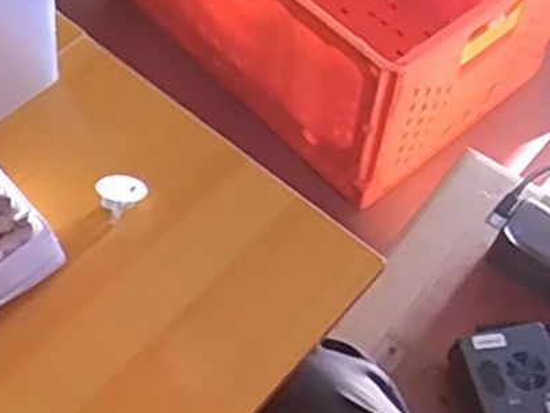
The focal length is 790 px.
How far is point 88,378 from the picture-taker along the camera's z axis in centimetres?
48.7

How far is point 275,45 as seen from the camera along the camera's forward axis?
0.997m

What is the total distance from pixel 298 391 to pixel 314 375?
0.014 meters

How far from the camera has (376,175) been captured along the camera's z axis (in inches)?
40.31

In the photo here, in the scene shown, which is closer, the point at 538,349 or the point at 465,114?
the point at 538,349

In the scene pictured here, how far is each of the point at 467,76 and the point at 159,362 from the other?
682 millimetres

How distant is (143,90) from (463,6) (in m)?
0.760

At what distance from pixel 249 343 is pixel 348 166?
586mm

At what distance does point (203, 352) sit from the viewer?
49.5 centimetres

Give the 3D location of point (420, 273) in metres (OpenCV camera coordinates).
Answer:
(0.126, 0.057, 0.708)

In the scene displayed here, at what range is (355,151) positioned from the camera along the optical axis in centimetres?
101.2

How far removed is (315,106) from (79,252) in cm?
55.2

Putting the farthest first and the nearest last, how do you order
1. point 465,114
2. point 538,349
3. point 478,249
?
1. point 465,114
2. point 478,249
3. point 538,349

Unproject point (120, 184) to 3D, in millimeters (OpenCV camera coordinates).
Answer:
(-103, -15, 520)

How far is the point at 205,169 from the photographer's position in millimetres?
546

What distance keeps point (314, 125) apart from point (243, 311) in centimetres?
57.3

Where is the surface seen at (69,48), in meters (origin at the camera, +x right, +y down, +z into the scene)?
(-0.163, -0.126, 0.608)

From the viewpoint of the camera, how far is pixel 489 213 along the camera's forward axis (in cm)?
74.1

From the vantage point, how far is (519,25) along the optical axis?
0.993 meters

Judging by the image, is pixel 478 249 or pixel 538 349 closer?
pixel 538 349

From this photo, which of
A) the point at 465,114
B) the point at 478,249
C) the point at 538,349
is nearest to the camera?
the point at 538,349

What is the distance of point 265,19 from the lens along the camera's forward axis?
98.3 cm
